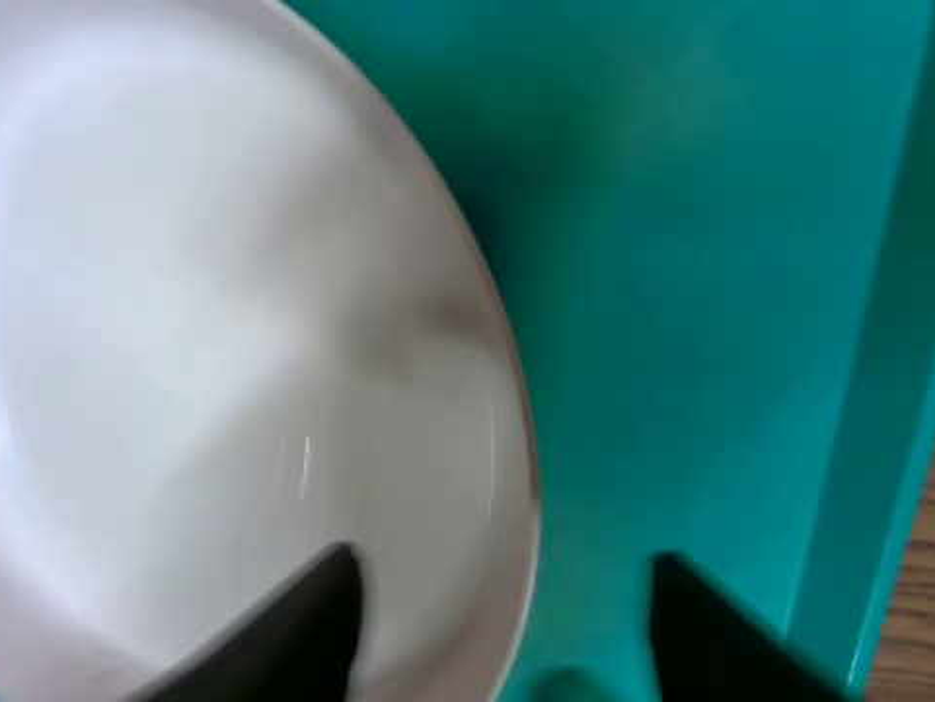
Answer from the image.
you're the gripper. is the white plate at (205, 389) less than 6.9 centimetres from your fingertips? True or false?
False.

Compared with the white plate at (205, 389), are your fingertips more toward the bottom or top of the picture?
Bottom.

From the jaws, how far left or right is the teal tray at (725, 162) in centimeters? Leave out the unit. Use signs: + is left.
-5.1

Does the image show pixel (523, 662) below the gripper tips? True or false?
True.

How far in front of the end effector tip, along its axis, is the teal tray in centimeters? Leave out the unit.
8.1

